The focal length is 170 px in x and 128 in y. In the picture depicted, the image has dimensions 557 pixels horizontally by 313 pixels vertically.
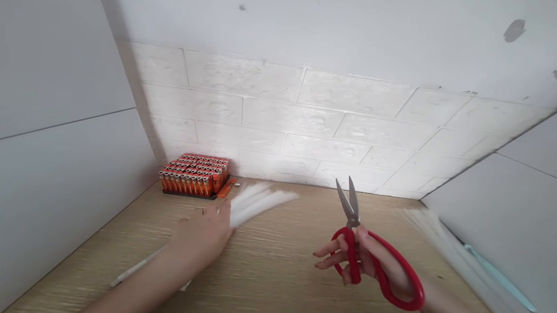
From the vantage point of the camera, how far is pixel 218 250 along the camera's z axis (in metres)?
0.210

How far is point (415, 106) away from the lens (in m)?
0.319

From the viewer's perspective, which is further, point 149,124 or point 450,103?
point 149,124

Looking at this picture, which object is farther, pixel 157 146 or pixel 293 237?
pixel 157 146

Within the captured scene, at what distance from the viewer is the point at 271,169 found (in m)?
0.446

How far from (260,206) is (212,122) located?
26.4 cm

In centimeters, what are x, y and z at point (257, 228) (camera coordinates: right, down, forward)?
(-4.1, 19.0, 32.0)

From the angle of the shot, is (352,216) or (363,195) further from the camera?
(363,195)

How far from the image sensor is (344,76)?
0.956 ft

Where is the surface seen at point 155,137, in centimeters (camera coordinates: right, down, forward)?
(-30.0, -5.9, 40.7)

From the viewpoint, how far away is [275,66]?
0.285 meters

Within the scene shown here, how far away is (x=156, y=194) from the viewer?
0.370 metres

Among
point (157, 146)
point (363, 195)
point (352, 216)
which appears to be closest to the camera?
point (352, 216)

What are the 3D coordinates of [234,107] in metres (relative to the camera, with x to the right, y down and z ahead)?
(-0.087, -0.130, 0.338)

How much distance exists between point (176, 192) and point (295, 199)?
280mm

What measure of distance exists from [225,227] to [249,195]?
139mm

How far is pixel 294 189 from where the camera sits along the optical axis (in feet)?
1.446

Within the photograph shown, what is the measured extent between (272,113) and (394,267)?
34.8 cm

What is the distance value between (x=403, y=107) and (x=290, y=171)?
300mm

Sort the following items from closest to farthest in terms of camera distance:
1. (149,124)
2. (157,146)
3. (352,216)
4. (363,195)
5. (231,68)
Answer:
(352,216)
(231,68)
(149,124)
(157,146)
(363,195)

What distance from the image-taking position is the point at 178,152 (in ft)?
1.409

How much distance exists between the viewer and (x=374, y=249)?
0.186 metres

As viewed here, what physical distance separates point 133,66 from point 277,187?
0.427 m
